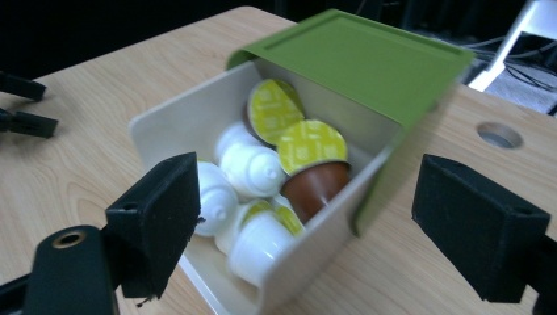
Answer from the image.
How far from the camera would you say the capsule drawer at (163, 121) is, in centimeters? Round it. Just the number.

21

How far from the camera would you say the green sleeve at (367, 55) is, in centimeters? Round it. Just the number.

22

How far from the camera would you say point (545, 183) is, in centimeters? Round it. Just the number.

30

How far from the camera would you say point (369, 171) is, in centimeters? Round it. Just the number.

16

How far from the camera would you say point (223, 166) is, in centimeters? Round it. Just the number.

23

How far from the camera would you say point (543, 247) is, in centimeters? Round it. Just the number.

6

